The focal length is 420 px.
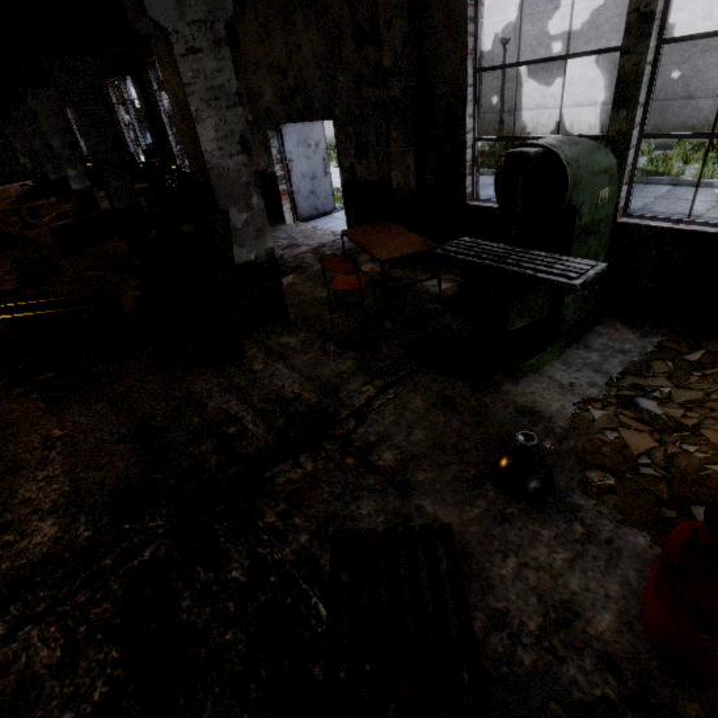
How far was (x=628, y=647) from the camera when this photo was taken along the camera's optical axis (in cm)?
227

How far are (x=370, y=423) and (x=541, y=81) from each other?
14809mm

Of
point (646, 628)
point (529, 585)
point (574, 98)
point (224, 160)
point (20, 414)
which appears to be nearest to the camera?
point (646, 628)

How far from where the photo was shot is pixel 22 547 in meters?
3.16

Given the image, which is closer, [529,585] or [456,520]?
[529,585]

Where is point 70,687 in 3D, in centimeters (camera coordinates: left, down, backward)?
(161, 181, -236)

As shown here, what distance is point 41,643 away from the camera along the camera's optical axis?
2.57m

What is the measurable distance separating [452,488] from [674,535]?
1.39 m

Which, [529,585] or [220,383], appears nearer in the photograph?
[529,585]

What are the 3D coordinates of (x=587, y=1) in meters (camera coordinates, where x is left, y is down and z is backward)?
(-6.46, -10.17, -11.65)

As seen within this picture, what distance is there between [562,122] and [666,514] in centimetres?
1459

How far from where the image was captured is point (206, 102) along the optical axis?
13.0 feet

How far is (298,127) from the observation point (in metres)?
9.22

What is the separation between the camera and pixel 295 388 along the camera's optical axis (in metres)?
4.43

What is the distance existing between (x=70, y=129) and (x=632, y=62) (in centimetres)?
3262

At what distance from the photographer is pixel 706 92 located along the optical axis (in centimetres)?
1078

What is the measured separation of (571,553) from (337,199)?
35.3 feet

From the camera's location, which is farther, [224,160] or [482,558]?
[224,160]

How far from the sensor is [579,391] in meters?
3.90

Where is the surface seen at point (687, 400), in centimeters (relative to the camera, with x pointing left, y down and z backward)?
(-271, 33, -360)

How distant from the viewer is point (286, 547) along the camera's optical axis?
2.93m

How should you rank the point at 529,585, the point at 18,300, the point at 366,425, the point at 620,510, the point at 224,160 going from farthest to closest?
the point at 18,300 > the point at 224,160 > the point at 366,425 > the point at 620,510 > the point at 529,585

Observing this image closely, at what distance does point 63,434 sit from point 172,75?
12.3 ft
